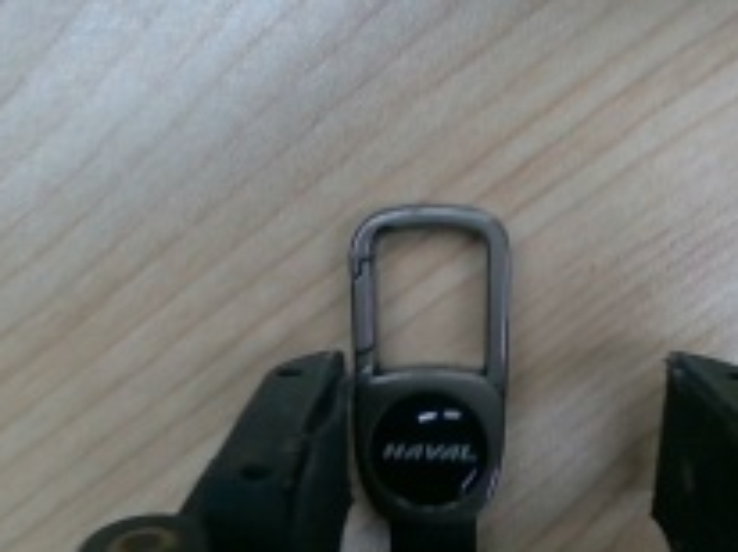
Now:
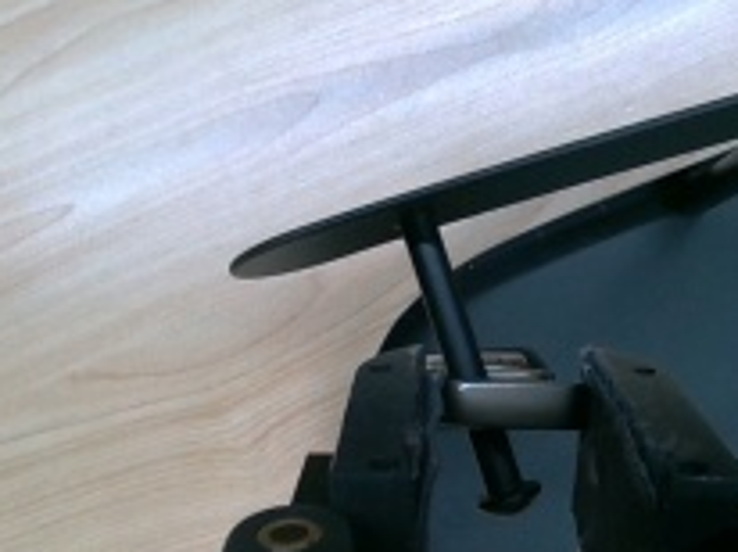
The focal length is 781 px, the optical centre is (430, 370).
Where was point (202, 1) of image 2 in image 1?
out of view
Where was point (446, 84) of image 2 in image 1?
out of view
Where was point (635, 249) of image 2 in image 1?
out of view
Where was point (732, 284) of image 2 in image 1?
out of view
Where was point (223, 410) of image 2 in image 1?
out of view
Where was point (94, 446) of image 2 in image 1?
out of view
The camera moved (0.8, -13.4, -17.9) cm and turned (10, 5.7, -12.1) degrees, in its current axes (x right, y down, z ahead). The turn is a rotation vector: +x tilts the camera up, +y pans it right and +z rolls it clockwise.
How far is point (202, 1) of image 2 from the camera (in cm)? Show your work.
In image 1: out of view, so can't triangulate
Estimated depth: about 27.7 cm
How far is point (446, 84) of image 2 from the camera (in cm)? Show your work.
In image 1: out of view, so can't triangulate
Estimated depth: about 28.0 cm
